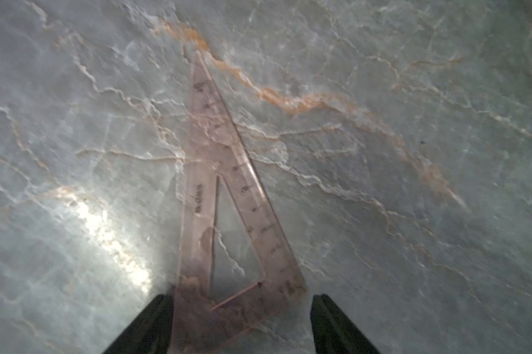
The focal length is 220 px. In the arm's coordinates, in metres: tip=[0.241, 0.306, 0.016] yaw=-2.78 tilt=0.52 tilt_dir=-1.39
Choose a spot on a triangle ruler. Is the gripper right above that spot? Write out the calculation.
Triangle ruler: at (210, 322)
Where the gripper would land: (239, 303)
Error right in the image ≈ -0.014 m
Error up in the image ≈ -0.008 m
Image right, in the arm's axes = (cos(yaw), sin(yaw)) = (cos(-2.78), sin(-2.78)) = (-0.935, -0.354)
Image up, in the arm's axes = (-sin(yaw), cos(yaw)) = (0.354, -0.935)
Move = error right × image right + error up × image up = -0.014 × (-0.935, -0.354) + (-0.008) × (0.354, -0.935) = (0.010, 0.012) m
New position = tip + move = (0.241, 0.306) + (0.010, 0.012) = (0.251, 0.318) m
Length of the move = √(0.010² + 0.012²) = 0.016 m
Lined up (within 0.02 m)? 0.016 < 0.02, so yes
